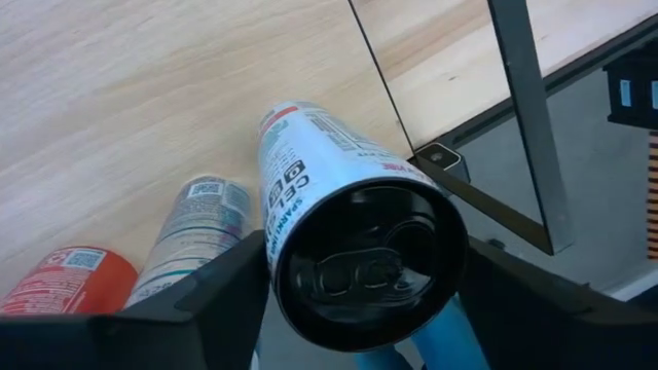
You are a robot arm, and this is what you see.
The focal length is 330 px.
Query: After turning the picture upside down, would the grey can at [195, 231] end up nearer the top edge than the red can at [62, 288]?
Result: No.
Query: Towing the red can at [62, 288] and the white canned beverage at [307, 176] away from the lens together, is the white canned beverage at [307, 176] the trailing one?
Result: Yes.
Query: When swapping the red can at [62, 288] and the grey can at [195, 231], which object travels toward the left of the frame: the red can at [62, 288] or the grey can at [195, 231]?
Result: The grey can.
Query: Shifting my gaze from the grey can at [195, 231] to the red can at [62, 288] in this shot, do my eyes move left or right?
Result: Left.
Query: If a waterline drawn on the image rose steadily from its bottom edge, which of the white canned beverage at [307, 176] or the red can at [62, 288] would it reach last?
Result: The white canned beverage.
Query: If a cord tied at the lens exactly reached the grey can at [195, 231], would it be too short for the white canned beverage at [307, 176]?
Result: No.
